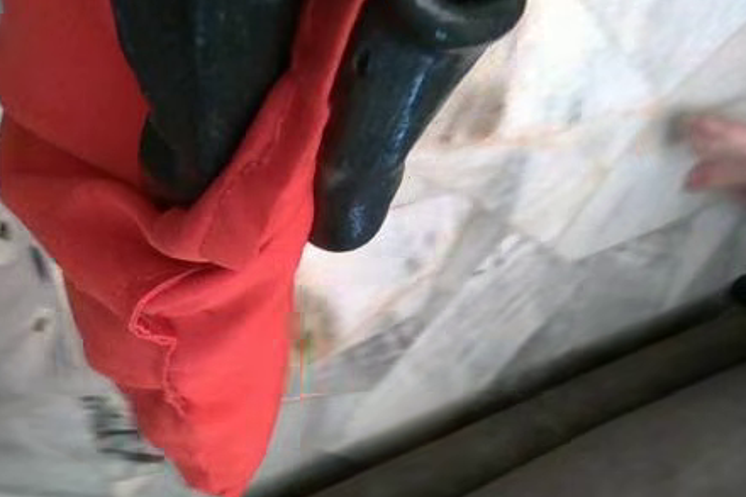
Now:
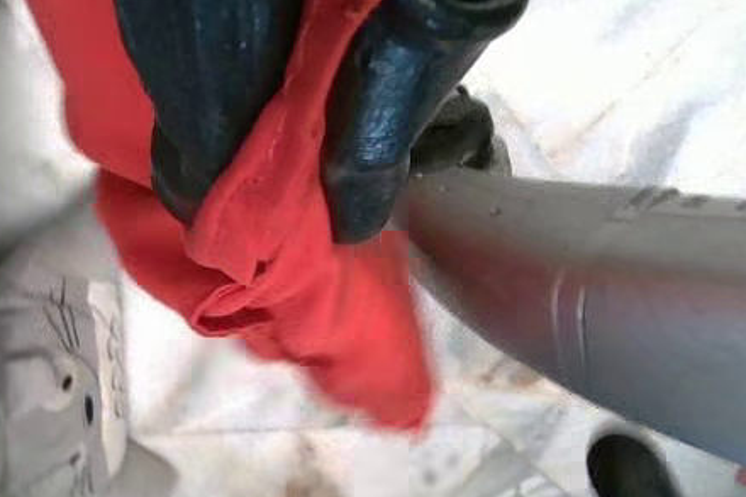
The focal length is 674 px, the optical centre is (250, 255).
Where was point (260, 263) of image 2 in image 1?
moved
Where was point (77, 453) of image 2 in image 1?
[41, 318]
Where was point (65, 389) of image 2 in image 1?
[3, 238]
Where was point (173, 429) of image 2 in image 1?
hidden
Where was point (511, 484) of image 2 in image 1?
[489, 249]
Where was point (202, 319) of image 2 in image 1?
on the gripper
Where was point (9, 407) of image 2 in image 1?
out of view
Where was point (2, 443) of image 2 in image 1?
out of view
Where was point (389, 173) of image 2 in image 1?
on the gripper
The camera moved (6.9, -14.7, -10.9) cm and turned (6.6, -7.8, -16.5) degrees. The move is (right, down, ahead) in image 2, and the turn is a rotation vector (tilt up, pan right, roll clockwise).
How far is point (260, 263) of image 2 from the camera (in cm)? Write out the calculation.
Match in image 1: it moved, so can't triangulate
Depth ≈ 8.1 cm
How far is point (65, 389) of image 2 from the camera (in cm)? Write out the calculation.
Match in image 1: (3, 238)
Lens distortion: small
With the camera's turn undone = (3, 238) rotated by (-6.6, 7.8, 16.5) degrees = (105, 260)
Shift in y = 260 − 389 = -129 px
Pixels from centre = 260 − 255 = 5 px
Depth = (focal length × move down − pixels from centre × move ahead) / shift = (674 × (-14.7) − 5 × (-10.9)) / (-129) = (-9907.8 − (-54.5)) / (-129) = -9853.3 / (-129) = 76.4 cm
